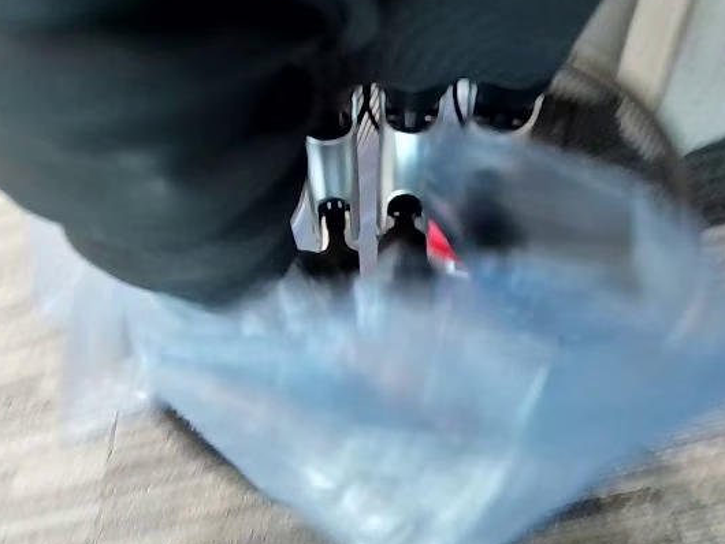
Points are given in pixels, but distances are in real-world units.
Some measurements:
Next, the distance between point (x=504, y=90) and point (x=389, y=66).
3.5 cm
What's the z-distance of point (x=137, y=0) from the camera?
4.2 cm
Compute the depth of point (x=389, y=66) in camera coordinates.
5.7 cm
